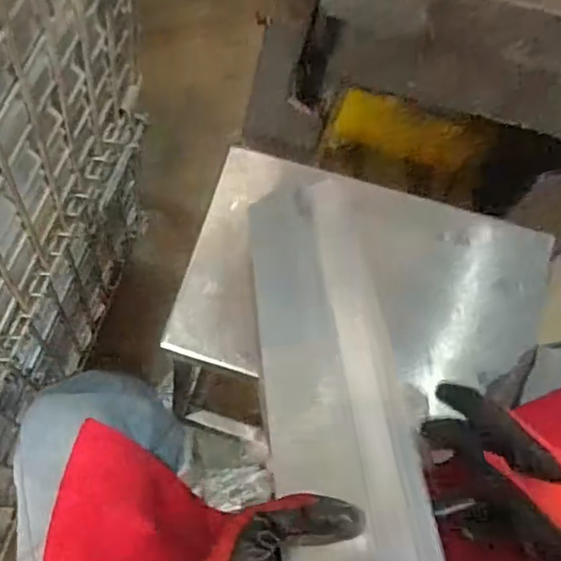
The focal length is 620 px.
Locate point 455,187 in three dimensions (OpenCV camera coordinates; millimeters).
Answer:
(275, -153, 1151)

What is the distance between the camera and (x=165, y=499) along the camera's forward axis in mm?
559

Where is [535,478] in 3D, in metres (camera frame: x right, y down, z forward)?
(0.149, 0.123, 0.418)

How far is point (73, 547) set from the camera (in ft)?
1.570

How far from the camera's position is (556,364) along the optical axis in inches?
24.65

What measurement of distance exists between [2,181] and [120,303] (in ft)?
2.608

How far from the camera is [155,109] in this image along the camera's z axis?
1.345 m

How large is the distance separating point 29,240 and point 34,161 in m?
0.081

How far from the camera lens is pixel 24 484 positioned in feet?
1.762

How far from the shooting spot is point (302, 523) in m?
0.381

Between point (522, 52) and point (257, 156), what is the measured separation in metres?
0.248

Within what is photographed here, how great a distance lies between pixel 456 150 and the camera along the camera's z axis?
112.2 centimetres

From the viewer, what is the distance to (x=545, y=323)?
1.509m

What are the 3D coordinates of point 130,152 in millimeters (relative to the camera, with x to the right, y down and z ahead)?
(-197, -161, 778)

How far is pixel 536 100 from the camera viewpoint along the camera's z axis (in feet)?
2.373

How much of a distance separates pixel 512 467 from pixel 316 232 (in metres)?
0.211

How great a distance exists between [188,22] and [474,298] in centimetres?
99.9

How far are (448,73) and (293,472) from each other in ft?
1.477
